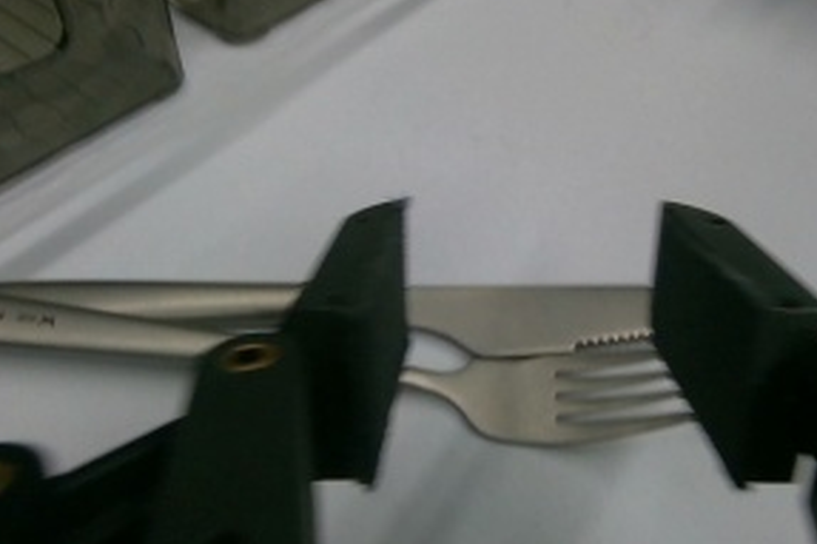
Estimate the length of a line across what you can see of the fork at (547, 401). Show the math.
Physical span ≈ 2.2 cm
Edge pixels: (544, 357), (551, 445)
Span in pixels = √((551 - 544)² + (445 - 357)²) = 88 px
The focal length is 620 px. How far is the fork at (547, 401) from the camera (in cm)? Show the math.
Depth = focal length × physical span / span in pixels = 620 × 2.2 / 88 = 15.5 cm
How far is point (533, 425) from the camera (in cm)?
15.3
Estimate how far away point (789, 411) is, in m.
0.073
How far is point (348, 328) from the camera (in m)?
0.071
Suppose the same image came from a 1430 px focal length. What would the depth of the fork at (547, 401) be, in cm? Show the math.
Depth = focal length × physical span / span in pixels = 1430 × 2.2 / 88 = 35.8 cm
